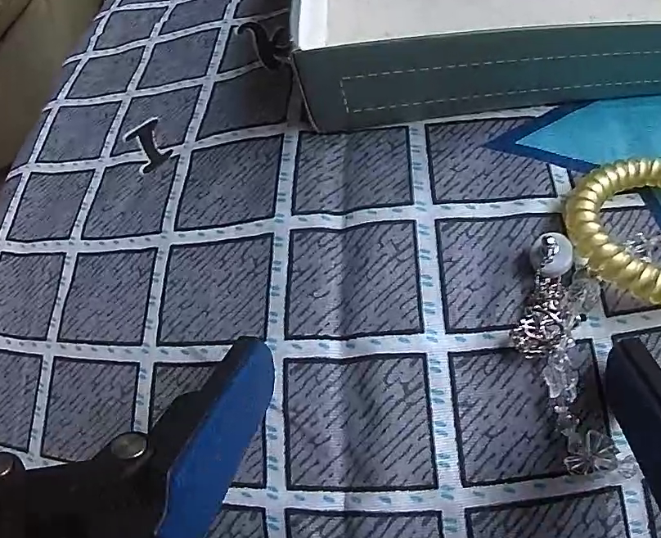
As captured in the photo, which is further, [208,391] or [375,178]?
[375,178]

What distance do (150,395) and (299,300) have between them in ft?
0.171

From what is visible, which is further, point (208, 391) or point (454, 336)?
point (454, 336)

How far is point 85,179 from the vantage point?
186 millimetres

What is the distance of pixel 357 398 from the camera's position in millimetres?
122

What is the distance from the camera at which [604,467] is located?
99 millimetres

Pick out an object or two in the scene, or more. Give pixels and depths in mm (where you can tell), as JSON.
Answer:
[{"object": "checked cloth", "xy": [349, 287], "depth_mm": 136}, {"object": "clear bead chain", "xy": [555, 351]}, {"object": "blue-gray tray", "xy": [595, 74], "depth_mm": 138}]

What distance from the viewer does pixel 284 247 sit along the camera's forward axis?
148mm

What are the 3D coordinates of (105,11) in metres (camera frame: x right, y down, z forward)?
(-0.143, -0.144, 0.252)

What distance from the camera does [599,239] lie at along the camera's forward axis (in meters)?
0.115

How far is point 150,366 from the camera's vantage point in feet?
0.462

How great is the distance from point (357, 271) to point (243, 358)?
0.044 meters

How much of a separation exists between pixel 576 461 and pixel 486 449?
2.2cm

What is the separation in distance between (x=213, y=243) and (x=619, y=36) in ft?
0.463

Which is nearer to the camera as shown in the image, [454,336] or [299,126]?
[454,336]

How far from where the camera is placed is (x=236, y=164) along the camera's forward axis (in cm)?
16.8

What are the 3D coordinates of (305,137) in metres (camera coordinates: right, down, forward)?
(-0.009, -0.044, 0.166)

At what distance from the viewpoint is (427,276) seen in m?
0.133
